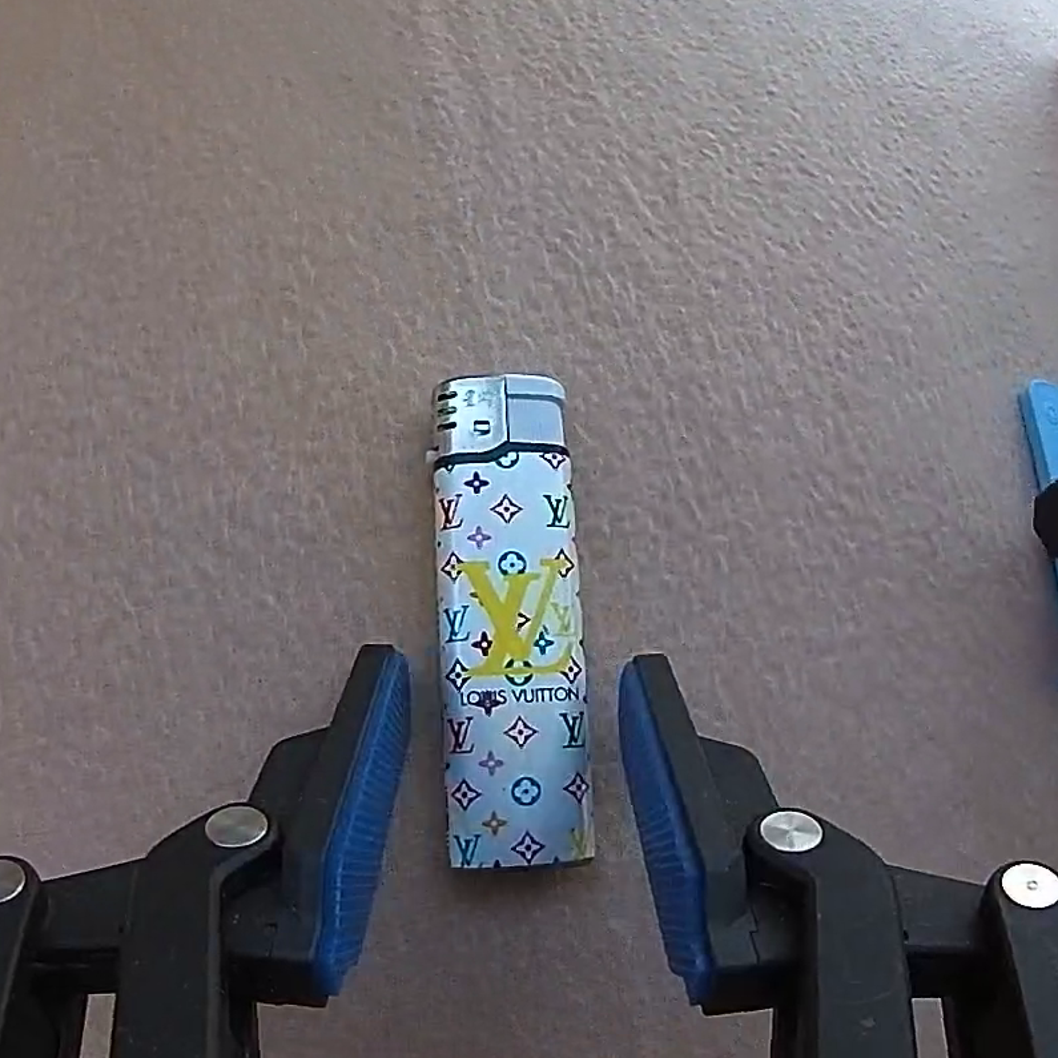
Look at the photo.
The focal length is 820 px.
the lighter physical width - 2.3 cm
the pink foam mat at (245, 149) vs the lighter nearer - the lighter
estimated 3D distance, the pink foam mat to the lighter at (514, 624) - 11.7 cm
